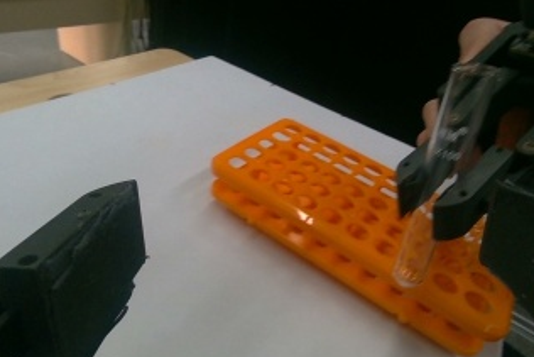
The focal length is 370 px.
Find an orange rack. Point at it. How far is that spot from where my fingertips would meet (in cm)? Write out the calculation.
Where the fingertips would meet: at (306, 195), depth ≈ 11.2 cm
Orange rack: at (306, 190), depth ≈ 29.7 cm
Ahead = object depth - fingertip depth = 29.7 - 11.2 = 18.5 cm
Right of the fingertips ≈ 1.7 cm
Down from the fingertips ≈ -0.1 cm
Distance = √(ahead² + right² + down²) = √(18.5² + 1.7² + (-0.1)²) = 18.6 cm
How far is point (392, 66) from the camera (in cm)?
101.7
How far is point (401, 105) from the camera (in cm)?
104.6
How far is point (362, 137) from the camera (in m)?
0.487
